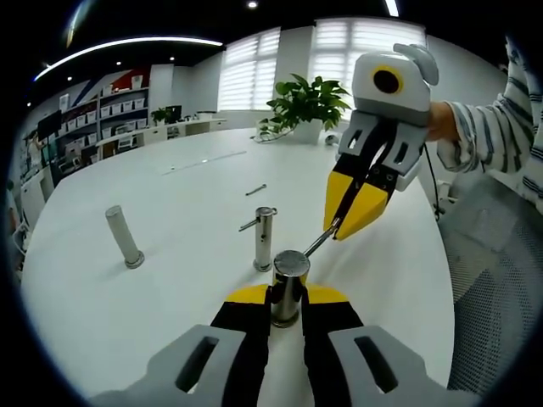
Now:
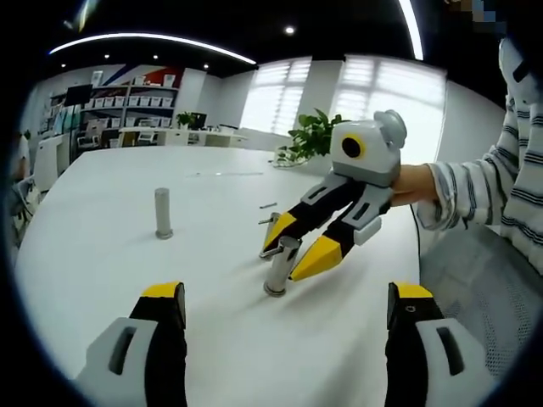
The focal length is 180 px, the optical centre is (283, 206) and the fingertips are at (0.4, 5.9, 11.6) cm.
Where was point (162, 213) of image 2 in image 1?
[121, 236]
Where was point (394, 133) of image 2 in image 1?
[426, 66]
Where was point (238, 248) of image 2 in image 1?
[226, 256]
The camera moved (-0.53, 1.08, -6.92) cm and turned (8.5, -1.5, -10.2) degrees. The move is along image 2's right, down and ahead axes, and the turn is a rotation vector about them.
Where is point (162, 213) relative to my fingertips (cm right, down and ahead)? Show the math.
In image 1: (121, 236)
Lens distortion: too large to triangulate
Depth: about 18.7 cm
Right of the camera: about -15.1 cm
Down from the camera: about 0.8 cm
Offset = (right, down, depth) - fingertips = (-15.1, 0.8, 18.7) - (0.4, 5.9, 11.6) = (-15.5, -5.1, 7.1) cm
Is that point where the fingertips would close? no
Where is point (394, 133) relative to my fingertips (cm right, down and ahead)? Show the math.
In image 1: (426, 66)
Lens distortion: too large to triangulate
Depth: about 14.5 cm
Right of the camera: about 11.1 cm
Down from the camera: about -7.4 cm
Offset = (right, down, depth) - fingertips = (11.1, -7.4, 14.5) - (0.4, 5.9, 11.6) = (10.7, -13.3, 2.9) cm
Is that point where the fingertips would close? no
